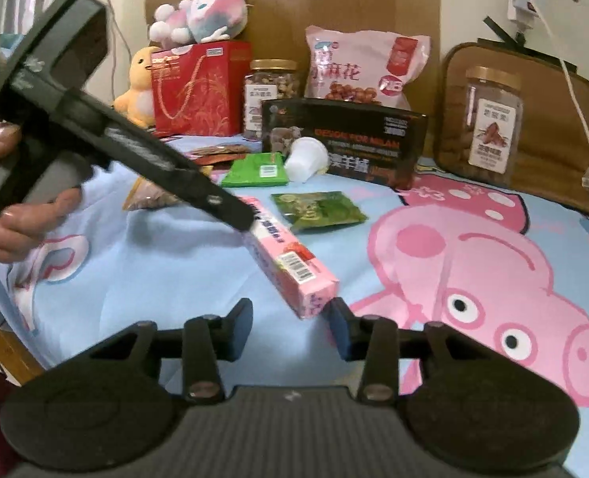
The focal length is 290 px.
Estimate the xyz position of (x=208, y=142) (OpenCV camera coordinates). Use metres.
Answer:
(-0.153, -0.171, 0.488)

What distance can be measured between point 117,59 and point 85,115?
0.877 meters

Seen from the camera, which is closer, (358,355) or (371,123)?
(358,355)

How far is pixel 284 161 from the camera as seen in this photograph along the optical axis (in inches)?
14.40

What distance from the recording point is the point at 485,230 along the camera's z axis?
0.771 ft

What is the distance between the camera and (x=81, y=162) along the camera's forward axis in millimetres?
126

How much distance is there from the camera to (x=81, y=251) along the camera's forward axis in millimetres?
198

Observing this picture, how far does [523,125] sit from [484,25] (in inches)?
8.01

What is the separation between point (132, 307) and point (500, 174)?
1.476ft

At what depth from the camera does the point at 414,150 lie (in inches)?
11.40

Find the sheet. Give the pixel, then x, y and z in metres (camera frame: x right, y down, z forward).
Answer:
(377, 210), at (0.076, -0.026, 0.262)

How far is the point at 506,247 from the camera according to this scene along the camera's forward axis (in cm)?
21.2

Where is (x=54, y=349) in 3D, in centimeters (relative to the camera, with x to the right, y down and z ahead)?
(-14.0, 6.6, 12.0)

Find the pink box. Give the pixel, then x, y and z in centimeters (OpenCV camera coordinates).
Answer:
(288,258), at (-0.3, 1.1, 16.5)

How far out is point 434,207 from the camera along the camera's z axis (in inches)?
10.66

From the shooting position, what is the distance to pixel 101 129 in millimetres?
112

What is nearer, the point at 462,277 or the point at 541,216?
the point at 462,277

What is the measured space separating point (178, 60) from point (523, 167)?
2.282ft

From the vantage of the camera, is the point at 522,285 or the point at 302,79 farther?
the point at 302,79
